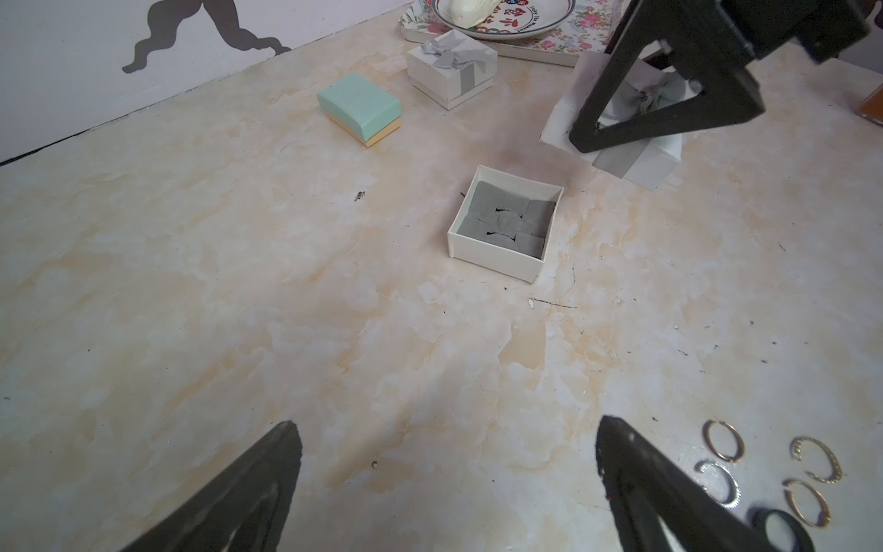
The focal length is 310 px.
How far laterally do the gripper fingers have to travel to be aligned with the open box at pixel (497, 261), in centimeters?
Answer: 4.1 to the right
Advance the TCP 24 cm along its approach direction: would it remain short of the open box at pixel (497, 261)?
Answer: No.
